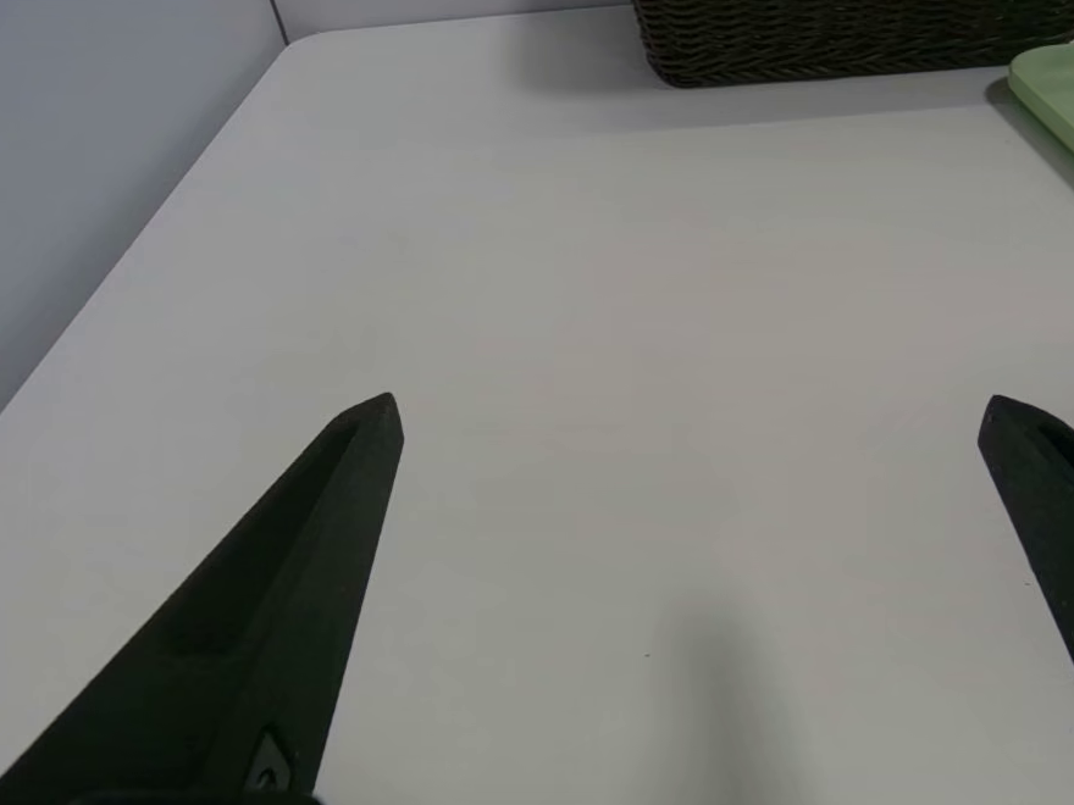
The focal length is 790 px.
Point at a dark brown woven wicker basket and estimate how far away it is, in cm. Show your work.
Position in the image: (721, 38)
Edge pixels: (643, 40), (1066, 40)
Size in pixels = 1066 - 643 = 423 px
Real size ≈ 22.8 cm
Distance from the camera = focal length × real size / size in pixels = 790 × 22.8 / 423 = 42.6 cm
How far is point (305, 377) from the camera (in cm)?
28.7
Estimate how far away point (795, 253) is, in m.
0.317
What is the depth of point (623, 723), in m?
0.185
